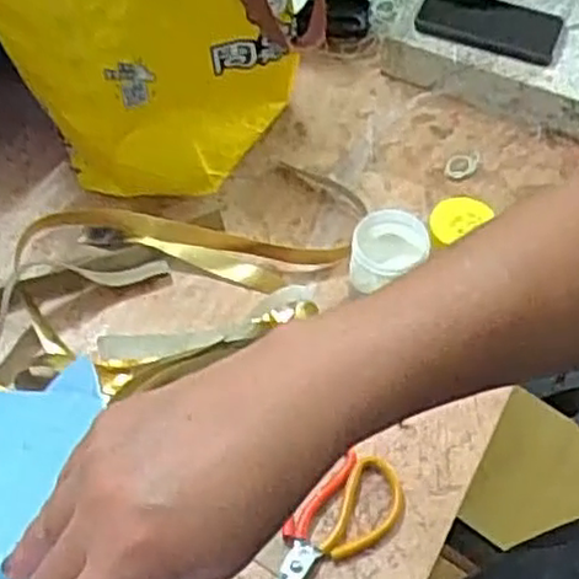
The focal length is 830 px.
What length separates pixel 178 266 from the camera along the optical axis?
86.4cm

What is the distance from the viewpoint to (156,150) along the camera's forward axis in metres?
0.877

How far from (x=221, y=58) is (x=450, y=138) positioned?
10.93 inches

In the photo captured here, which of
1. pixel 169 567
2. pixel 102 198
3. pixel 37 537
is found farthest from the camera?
pixel 102 198

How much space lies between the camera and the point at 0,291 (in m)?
0.831

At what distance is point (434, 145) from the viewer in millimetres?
976

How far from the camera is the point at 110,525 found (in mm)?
278

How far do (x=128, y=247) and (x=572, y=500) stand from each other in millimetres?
634

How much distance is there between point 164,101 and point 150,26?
0.070 metres

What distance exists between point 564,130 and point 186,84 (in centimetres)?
42.9

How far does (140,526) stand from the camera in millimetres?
274

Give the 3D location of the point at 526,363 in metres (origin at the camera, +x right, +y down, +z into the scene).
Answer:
(0.103, 0.032, 0.356)

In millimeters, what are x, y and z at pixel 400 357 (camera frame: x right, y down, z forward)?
(41, 26, 309)

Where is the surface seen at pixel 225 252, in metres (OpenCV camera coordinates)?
(-0.064, -0.034, 0.863)

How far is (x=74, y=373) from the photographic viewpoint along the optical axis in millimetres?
454

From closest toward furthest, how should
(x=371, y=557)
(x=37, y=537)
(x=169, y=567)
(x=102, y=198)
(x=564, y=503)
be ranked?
1. (x=169, y=567)
2. (x=37, y=537)
3. (x=371, y=557)
4. (x=102, y=198)
5. (x=564, y=503)

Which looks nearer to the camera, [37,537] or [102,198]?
[37,537]

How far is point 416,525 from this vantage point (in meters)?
0.699

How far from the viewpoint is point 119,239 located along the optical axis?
0.881 m

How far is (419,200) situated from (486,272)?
1.915ft

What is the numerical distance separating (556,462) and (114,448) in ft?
2.830

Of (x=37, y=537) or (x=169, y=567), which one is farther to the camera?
(x=37, y=537)

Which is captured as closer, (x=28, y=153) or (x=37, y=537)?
(x=37, y=537)
